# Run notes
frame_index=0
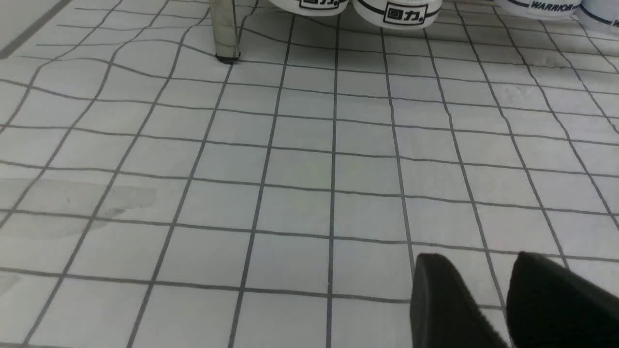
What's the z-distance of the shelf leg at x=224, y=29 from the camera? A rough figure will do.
38 cm.
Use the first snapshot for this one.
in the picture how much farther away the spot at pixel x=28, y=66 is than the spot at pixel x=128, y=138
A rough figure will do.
5 cm.
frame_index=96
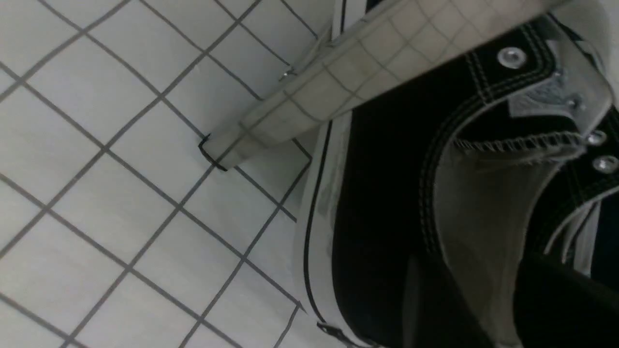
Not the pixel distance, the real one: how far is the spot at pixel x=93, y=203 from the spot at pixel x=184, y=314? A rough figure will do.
8 cm.
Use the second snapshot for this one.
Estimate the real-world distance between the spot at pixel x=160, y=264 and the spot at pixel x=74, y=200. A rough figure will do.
5 cm.
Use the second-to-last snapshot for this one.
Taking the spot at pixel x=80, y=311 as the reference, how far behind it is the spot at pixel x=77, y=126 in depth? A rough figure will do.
10 cm.
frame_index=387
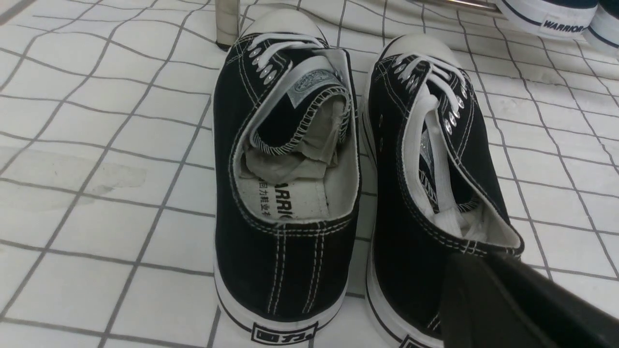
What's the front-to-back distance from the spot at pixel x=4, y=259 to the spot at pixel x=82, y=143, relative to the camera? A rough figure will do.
7 cm.
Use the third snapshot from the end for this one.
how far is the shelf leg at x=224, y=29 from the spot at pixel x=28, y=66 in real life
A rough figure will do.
17 cm.
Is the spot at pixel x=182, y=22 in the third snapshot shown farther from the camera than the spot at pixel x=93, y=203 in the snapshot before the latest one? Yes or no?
Yes.
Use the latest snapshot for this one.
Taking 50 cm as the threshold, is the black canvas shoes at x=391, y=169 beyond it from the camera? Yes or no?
No.
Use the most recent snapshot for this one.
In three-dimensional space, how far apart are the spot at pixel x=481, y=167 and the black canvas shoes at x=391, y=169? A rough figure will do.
6 cm.
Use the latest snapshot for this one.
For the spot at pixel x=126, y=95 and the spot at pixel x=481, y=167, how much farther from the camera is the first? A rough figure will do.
8 cm.
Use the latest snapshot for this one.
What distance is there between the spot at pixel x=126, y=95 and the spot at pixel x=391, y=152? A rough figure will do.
21 cm.
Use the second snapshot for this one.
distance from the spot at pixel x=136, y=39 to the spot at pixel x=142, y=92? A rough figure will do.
3 cm.
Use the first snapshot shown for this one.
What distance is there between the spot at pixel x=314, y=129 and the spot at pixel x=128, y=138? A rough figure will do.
14 cm.
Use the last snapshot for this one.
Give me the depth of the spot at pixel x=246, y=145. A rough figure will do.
24 cm.
